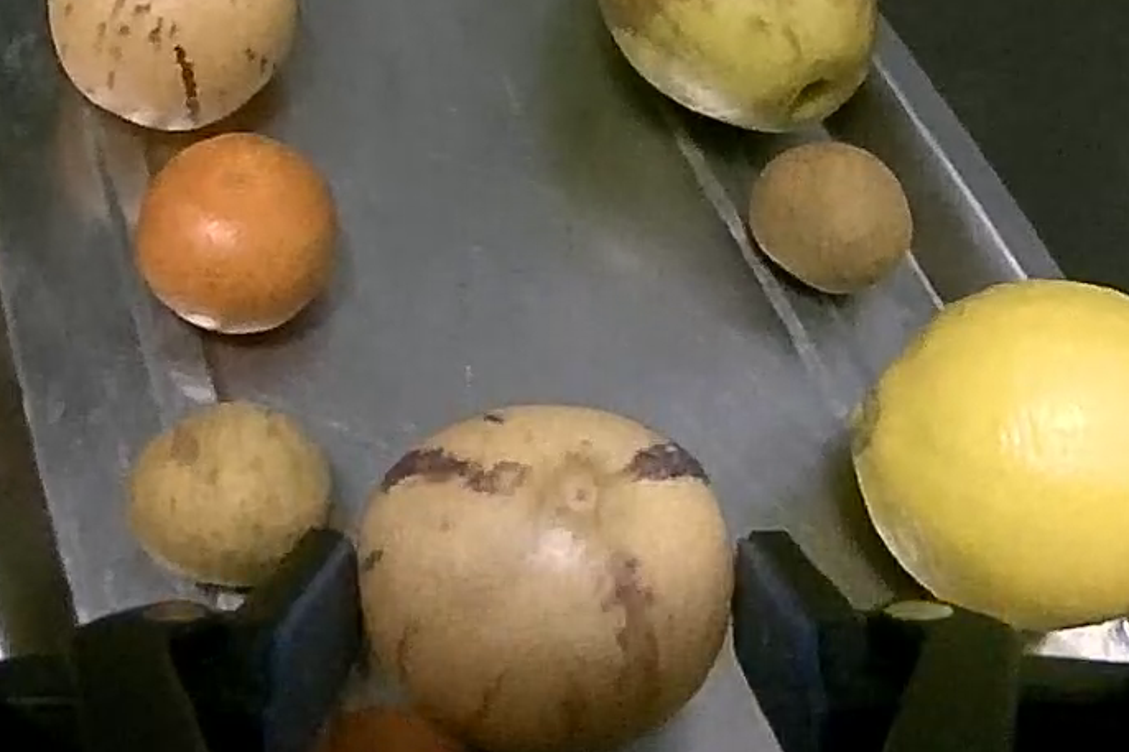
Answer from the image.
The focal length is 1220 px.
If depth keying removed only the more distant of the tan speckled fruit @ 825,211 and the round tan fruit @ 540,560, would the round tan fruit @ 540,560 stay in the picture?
Yes
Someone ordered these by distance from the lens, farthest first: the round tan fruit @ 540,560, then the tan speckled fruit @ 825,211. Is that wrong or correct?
Wrong
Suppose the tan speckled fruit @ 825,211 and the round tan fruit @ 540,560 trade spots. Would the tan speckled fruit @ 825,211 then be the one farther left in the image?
Yes
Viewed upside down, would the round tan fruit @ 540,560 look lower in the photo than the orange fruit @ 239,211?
No
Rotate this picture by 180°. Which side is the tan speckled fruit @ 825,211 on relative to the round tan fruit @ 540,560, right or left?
Left
